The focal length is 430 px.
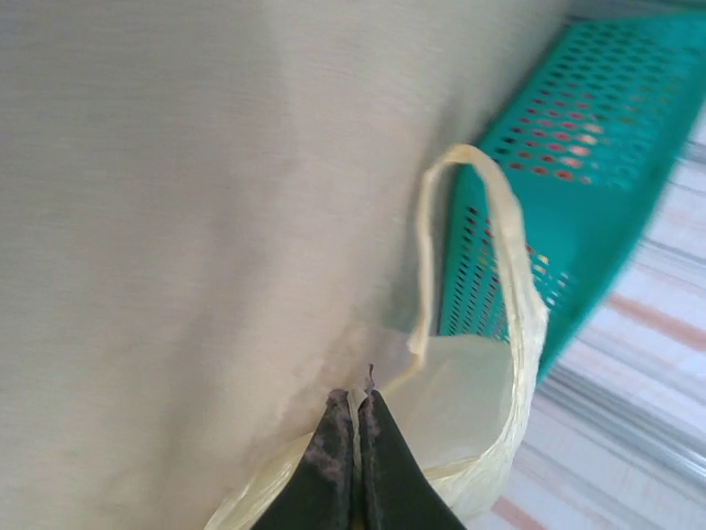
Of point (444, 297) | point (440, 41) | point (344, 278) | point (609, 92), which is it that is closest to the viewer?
point (440, 41)

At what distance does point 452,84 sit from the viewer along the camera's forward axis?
211mm

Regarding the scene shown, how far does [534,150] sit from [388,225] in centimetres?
10.5

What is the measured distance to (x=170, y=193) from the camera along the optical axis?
0.340ft

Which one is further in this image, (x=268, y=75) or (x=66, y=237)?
(x=268, y=75)

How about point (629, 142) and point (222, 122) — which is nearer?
point (222, 122)

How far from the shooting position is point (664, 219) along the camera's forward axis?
457 millimetres

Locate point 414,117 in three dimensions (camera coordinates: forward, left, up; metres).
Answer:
(0.193, -0.029, 0.065)

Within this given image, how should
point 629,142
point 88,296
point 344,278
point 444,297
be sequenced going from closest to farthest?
1. point 88,296
2. point 344,278
3. point 629,142
4. point 444,297

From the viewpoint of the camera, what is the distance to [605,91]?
26.7 centimetres

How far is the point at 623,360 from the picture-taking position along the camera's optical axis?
0.688 m

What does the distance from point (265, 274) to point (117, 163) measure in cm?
7.0

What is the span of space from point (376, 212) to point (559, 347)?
15.3 cm

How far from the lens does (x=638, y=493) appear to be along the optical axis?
738 mm

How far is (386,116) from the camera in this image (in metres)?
0.172

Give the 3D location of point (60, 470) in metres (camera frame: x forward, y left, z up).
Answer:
(0.114, 0.078, -0.056)

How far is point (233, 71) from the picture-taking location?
0.336 ft

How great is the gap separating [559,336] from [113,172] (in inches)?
10.03

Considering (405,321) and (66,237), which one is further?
(405,321)

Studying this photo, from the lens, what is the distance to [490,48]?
22.9 centimetres

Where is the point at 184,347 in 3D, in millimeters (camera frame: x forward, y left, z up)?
(134, 51, -27)

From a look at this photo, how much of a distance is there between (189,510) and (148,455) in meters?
0.062

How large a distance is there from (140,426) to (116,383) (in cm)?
2.5
